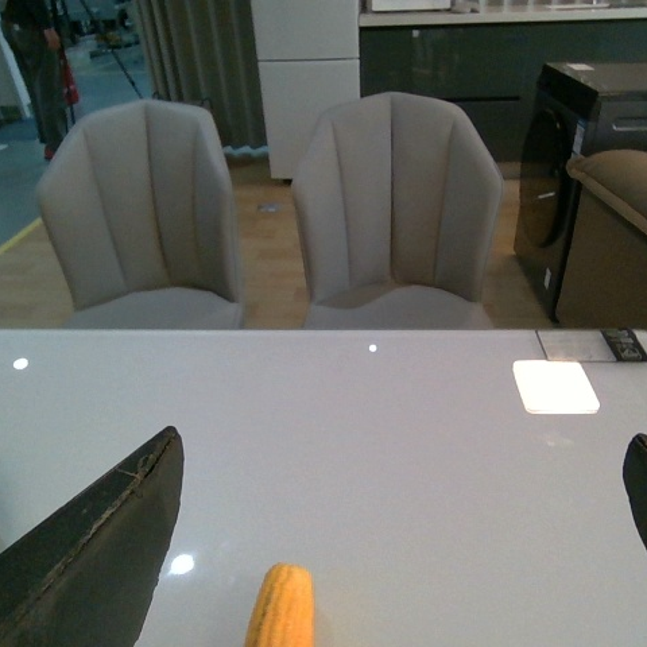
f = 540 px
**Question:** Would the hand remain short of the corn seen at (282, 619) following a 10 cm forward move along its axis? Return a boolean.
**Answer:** true

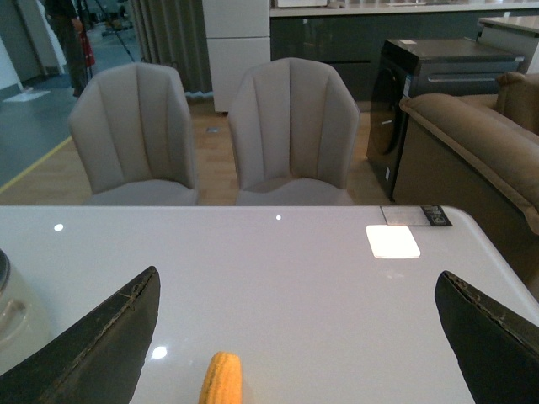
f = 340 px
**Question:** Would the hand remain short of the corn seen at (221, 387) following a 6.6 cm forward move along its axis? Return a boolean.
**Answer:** true

